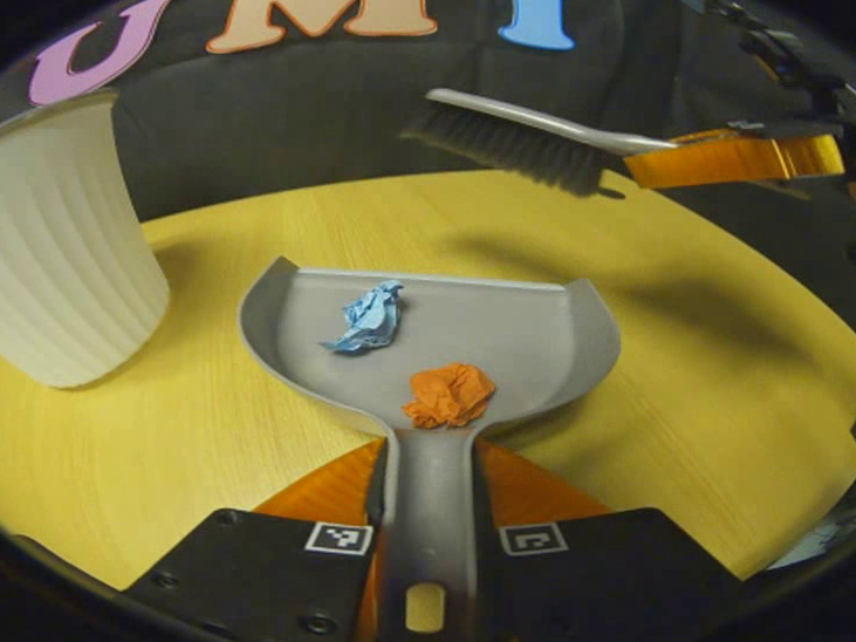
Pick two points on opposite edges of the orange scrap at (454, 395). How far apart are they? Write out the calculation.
True size ≈ 4.1 cm
Opposite edges: (410, 399), (494, 392)
Size in the image = √((494 - 410)² + (399 - 392)²) = 84 px
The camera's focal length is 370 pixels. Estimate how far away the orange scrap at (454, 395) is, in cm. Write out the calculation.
Depth = focal length × true size / size in the image = 370 × 4.1 / 84 = 18.1 cm
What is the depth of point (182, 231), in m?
0.38
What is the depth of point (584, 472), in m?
0.15
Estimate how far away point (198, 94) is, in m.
0.30
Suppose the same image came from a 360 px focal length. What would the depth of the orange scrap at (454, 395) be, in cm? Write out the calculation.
Depth = focal length × true size / size in the image = 360 × 4.1 / 84 = 17.6 cm
